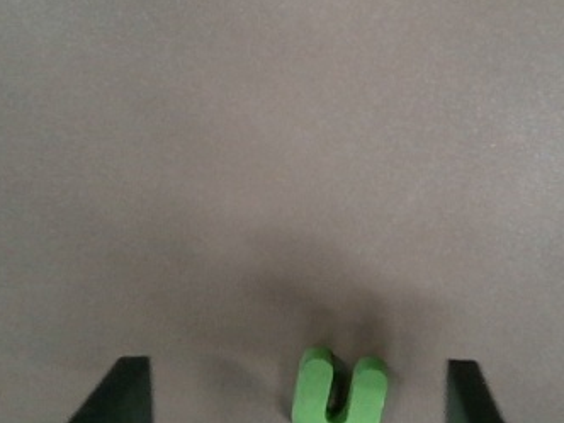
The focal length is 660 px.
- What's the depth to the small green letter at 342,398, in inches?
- ~7.0 in.
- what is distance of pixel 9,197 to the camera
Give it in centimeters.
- ~17.5 cm.
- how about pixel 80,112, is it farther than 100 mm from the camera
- Yes.
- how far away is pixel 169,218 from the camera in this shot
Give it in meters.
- ~0.173 m.
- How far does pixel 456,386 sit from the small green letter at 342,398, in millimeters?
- ~42 mm.
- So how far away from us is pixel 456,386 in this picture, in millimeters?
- ~143 mm.
